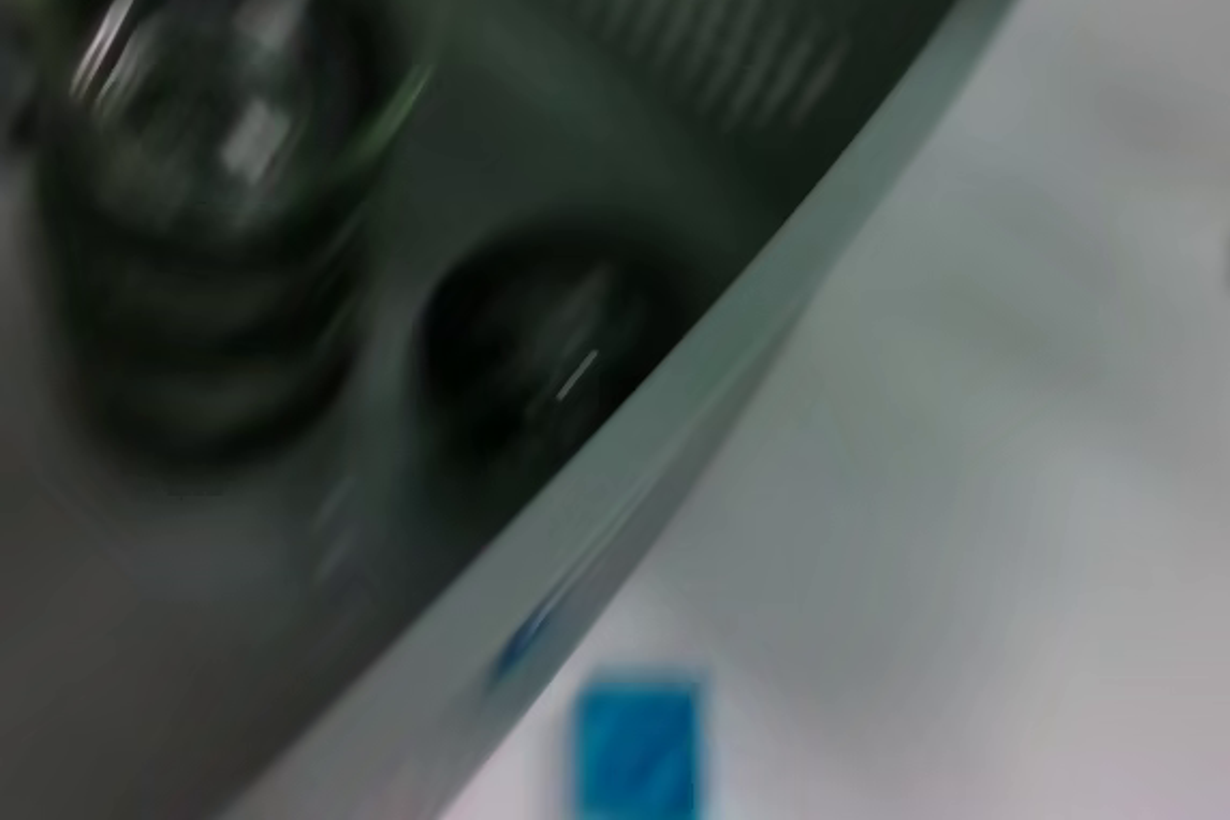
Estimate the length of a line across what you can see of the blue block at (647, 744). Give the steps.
True size ≈ 3.3 cm
Edge pixels: (569, 744), (703, 744)
Apparent size = 703 - 569 = 134 px
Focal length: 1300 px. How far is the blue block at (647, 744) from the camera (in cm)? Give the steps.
Distance = focal length × true size / apparent size = 1300 × 3.3 / 134 = 32.0 cm
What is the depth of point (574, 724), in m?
0.327
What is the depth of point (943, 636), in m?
0.362
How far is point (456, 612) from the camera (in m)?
0.172
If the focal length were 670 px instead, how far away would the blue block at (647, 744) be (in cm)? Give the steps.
Distance = focal length × true size / apparent size = 670 × 3.3 / 134 = 16.5 cm
